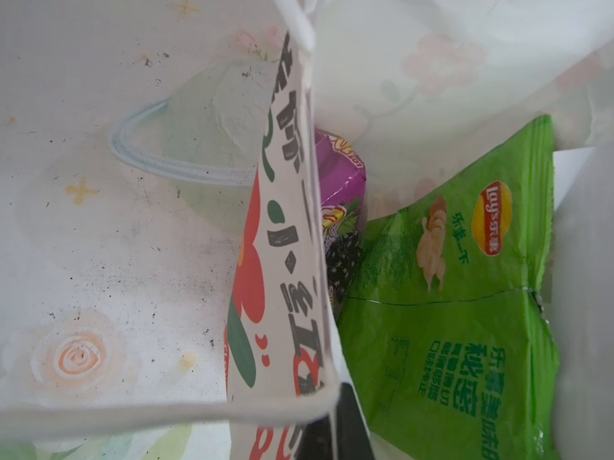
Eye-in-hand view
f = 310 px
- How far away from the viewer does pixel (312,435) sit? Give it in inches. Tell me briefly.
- 3.0 in from the camera.
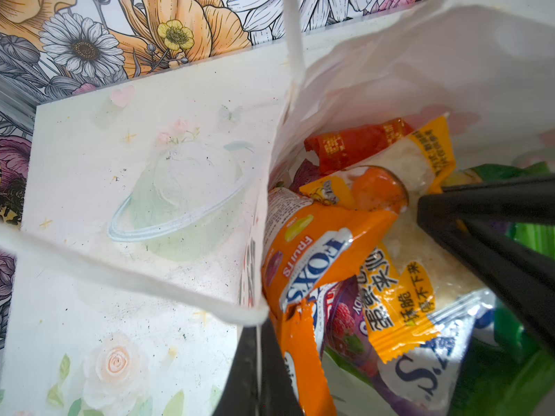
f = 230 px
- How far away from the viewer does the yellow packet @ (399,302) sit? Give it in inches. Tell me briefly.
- 4.9 in from the camera.
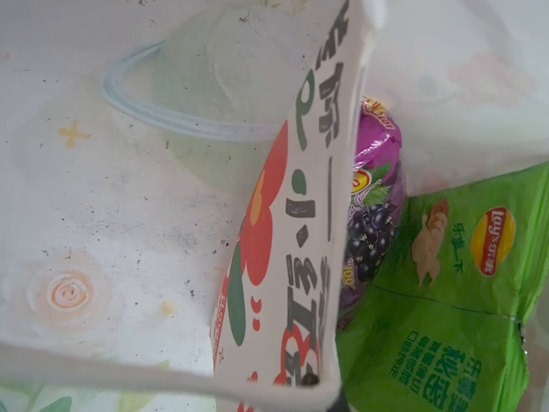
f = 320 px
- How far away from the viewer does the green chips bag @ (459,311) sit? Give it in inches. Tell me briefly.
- 6.1 in from the camera.
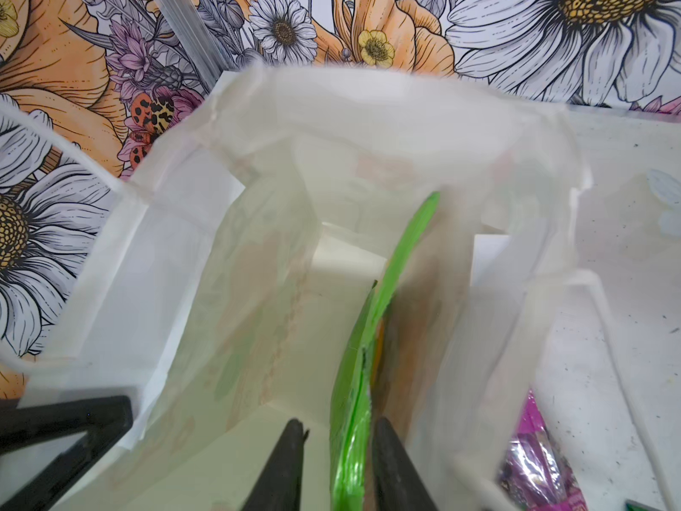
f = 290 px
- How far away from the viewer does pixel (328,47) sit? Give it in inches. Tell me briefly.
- 20.0 in from the camera.
